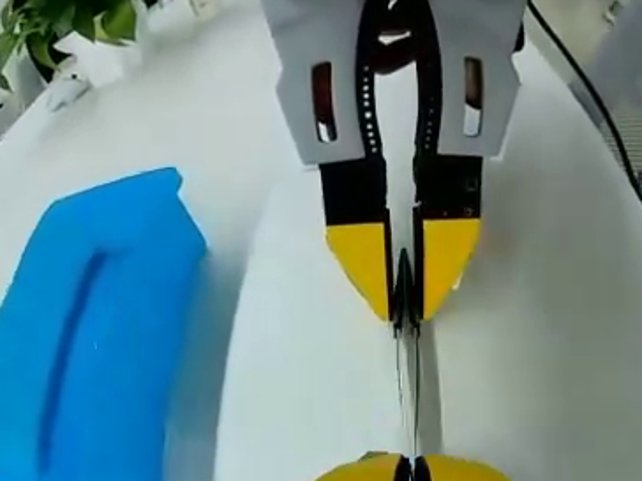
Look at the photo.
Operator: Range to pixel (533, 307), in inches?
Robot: I'd estimate 5.6 in.
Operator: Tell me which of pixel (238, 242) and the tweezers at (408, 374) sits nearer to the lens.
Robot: The tweezers at (408, 374) is in front.
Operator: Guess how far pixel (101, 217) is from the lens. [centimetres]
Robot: Pixel (101, 217) sits about 20.3 cm away.
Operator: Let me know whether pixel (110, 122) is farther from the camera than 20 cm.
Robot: Yes.
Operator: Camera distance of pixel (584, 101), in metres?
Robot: I'd estimate 0.245 m.
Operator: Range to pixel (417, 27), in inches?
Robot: Around 4.2 in.
